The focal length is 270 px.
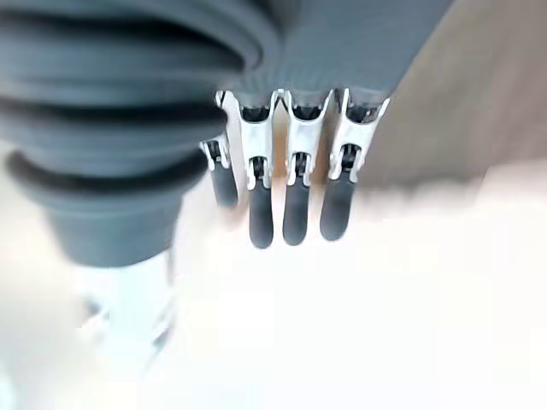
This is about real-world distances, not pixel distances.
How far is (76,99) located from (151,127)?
0.017m

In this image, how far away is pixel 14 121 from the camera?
6.5cm

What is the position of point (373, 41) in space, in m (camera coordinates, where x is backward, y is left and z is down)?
(-0.068, -0.029, -0.045)

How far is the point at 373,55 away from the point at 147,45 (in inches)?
2.25

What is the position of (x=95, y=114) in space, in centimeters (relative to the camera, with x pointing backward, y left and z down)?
(-6.6, 4.0, -2.6)

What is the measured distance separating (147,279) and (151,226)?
1.80 inches

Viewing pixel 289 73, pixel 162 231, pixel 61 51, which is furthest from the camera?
pixel 162 231

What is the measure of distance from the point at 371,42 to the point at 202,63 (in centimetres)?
4.3

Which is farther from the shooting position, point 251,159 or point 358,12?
point 251,159

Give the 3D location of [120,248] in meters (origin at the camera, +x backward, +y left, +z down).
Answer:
(-0.139, 0.072, 0.016)

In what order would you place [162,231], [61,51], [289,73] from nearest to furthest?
[61,51], [289,73], [162,231]

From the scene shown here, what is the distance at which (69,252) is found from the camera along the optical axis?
139mm

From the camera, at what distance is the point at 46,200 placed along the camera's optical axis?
0.088 m

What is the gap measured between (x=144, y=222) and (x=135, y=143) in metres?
0.065

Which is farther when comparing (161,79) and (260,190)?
(260,190)

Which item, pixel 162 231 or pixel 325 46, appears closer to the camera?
pixel 325 46

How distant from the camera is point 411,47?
0.072 metres

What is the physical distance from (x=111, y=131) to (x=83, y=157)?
39 mm

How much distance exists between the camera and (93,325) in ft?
0.626

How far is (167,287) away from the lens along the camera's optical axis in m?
0.184

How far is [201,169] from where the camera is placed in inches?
4.74

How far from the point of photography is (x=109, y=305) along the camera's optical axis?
17.4cm

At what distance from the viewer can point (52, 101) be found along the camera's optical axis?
62 millimetres
